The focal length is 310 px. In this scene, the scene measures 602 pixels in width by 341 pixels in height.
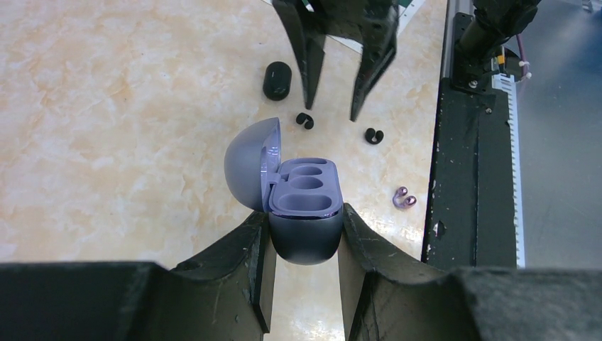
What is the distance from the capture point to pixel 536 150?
470 mm

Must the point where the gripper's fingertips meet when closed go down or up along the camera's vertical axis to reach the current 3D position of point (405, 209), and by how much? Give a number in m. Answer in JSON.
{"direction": "down", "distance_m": 0.033}

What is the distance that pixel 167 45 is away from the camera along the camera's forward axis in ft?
1.55

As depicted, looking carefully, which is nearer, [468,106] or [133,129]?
[133,129]

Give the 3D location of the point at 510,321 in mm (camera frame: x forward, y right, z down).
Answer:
(30, 21, 15)

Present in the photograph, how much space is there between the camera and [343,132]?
0.45 m

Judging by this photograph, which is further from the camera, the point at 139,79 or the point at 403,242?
the point at 139,79

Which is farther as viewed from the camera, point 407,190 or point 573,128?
point 573,128

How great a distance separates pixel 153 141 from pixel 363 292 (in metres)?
0.39

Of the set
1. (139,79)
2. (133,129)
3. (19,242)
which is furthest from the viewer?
(139,79)

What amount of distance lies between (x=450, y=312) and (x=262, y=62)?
489mm

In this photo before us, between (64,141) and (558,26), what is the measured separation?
89.5 centimetres

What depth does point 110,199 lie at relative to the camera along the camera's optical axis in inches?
14.18

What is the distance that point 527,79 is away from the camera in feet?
1.77

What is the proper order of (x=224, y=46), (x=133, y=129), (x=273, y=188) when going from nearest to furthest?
(x=273, y=188)
(x=133, y=129)
(x=224, y=46)

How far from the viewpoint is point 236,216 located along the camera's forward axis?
37.1 centimetres

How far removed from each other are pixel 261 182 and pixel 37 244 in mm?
361

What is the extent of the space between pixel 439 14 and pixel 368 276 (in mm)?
666

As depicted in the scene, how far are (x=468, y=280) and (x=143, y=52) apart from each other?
53.8cm

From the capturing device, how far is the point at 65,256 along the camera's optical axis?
12.90 inches

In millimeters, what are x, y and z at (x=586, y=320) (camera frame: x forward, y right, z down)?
(31, 28, 15)

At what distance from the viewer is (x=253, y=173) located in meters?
0.11

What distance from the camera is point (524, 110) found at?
50.5 cm

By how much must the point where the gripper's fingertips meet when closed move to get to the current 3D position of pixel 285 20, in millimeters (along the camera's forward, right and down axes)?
(105, -17, -144)

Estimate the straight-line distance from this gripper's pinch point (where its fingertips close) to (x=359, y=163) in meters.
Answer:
0.29

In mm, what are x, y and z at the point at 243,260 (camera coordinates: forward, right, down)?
(80, -16, 23)

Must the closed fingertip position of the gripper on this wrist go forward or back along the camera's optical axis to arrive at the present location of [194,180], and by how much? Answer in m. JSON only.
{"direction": "forward", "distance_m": 0.235}
